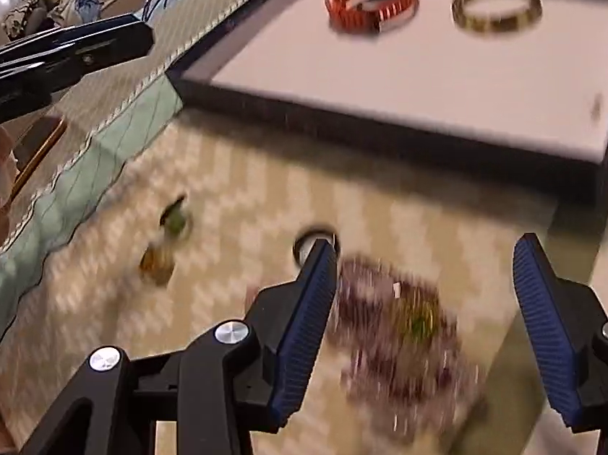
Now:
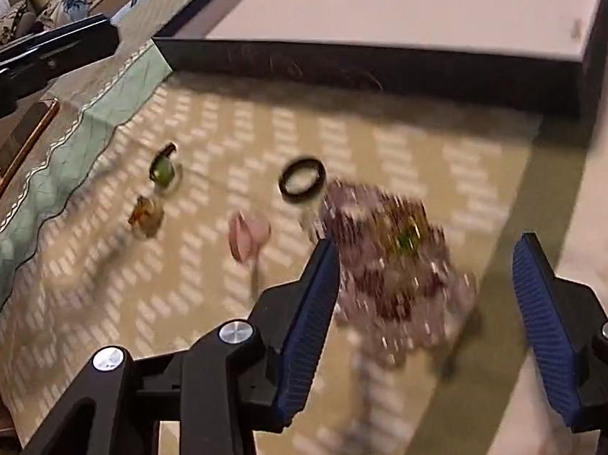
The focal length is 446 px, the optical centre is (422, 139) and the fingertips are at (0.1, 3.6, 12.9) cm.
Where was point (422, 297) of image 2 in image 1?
[433, 381]
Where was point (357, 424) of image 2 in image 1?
out of view
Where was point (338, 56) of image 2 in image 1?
[354, 121]
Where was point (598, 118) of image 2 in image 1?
out of view
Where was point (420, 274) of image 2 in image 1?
[431, 358]
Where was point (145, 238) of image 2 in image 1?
[155, 287]
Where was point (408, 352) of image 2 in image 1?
[416, 432]
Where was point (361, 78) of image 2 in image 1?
[377, 142]
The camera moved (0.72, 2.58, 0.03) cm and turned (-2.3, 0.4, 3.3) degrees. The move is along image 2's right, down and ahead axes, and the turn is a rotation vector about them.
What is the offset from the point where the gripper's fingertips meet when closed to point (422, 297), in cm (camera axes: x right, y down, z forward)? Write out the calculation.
In image 1: (433, 381)
Lens distortion: too large to triangulate
Depth: about 14.1 cm
Right of the camera: about 0.0 cm
Down from the camera: about 5.2 cm
From the fingertips = (right, down, depth) - fingertips = (0.0, 5.2, 14.1) - (0.1, 3.6, 12.9) = (-0.1, 1.6, 1.2) cm
Would the fingertips close on that exact spot? no
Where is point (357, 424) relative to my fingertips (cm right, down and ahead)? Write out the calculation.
In image 1: out of view, so can't triangulate
Depth: about 11.7 cm
Right of the camera: about -2.0 cm
Down from the camera: about 8.9 cm
From the fingertips = (right, down, depth) - fingertips = (-2.0, 8.9, 11.7) - (0.1, 3.6, 12.9) = (-2.1, 5.3, -1.2) cm
Would the fingertips close on that exact spot? no
